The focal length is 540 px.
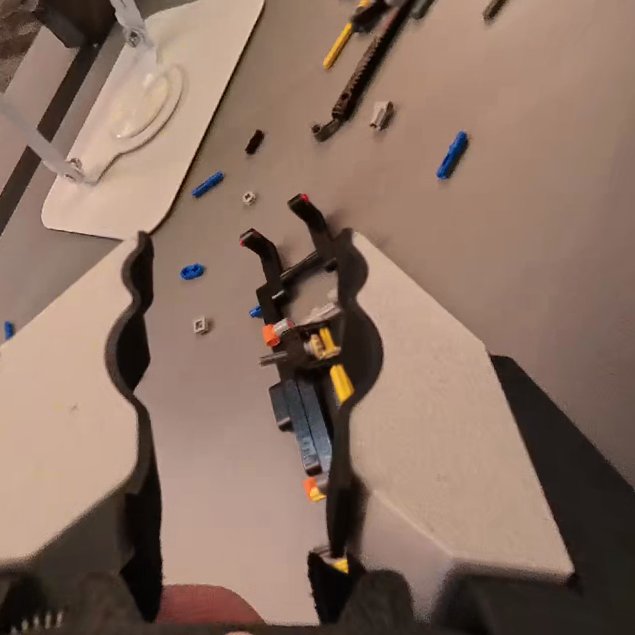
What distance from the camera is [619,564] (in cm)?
6.8

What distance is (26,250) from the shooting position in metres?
0.435

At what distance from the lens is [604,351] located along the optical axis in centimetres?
21.0

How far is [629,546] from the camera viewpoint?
0.231 ft

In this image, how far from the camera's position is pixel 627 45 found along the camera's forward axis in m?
0.249

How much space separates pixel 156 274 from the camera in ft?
1.121

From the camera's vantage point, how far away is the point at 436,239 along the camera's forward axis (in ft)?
0.843

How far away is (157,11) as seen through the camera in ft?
1.575
